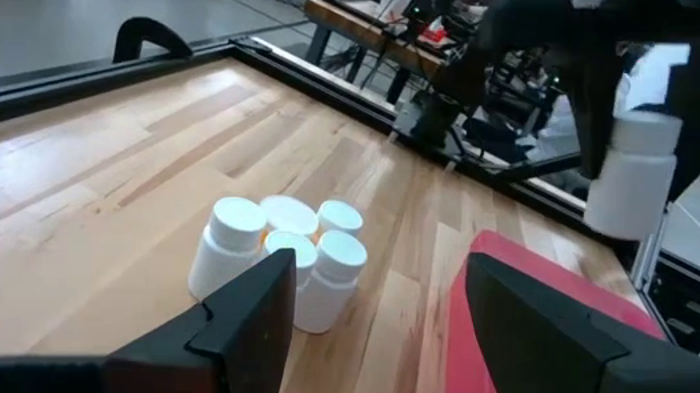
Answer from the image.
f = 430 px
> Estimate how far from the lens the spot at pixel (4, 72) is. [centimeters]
approx. 194.6 centimeters
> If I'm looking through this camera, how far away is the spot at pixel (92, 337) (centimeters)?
approx. 24.9 centimeters
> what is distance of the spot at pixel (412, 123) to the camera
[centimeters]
approx. 75.3 centimeters
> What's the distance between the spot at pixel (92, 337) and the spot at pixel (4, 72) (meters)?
approx. 2.309 meters
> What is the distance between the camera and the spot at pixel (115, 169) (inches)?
approx. 15.0 inches
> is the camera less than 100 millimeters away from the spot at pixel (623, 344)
yep
